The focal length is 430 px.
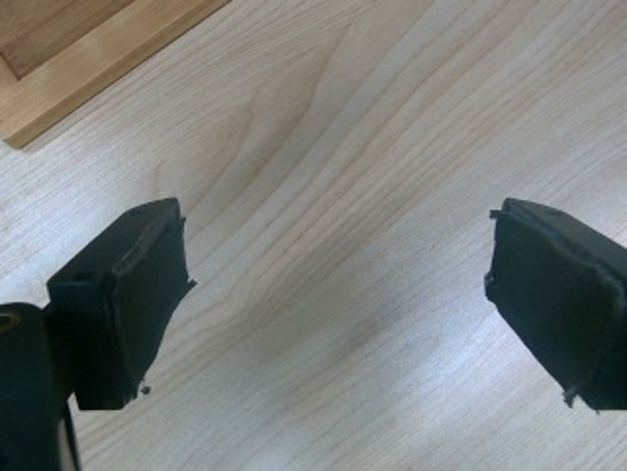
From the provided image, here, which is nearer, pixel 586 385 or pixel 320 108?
pixel 586 385

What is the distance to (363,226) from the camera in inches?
7.21

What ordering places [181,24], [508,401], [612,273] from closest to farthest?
[612,273], [508,401], [181,24]

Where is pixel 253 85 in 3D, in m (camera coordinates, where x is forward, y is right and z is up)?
(0.194, -0.027, 0.068)

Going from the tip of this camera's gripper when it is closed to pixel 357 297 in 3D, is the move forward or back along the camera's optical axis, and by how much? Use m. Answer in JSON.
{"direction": "forward", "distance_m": 0.067}

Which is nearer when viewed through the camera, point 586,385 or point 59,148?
point 586,385

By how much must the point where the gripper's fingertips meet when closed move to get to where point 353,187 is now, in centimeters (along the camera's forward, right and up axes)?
(7.4, 0.9, 2.3)

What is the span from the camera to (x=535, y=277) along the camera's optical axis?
8.9cm

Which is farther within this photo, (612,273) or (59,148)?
(59,148)

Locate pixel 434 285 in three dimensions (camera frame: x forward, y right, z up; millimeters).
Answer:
(179, 51, -21)

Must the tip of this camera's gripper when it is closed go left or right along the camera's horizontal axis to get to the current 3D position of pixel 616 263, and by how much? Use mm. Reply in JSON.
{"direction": "right", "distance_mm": 43}

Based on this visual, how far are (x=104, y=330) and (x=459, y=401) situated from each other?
0.15 metres

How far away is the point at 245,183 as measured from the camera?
0.19 meters

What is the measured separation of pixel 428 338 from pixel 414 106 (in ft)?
0.33

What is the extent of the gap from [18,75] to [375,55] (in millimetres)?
162

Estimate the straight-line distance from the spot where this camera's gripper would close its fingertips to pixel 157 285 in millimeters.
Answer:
48

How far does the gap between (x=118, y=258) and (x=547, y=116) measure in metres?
0.19

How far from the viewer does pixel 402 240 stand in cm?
18.2

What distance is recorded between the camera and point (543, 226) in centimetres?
8.8

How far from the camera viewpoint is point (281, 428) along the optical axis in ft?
0.56

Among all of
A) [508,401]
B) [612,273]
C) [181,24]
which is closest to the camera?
[612,273]

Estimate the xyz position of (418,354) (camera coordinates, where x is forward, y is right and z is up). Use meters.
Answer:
(0.175, 0.043, -0.049)

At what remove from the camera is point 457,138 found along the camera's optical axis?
0.621 feet

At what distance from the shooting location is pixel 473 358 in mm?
174

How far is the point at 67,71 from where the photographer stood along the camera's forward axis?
18.4 centimetres

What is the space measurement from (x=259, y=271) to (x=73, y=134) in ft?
0.35

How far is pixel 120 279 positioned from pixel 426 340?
135 mm
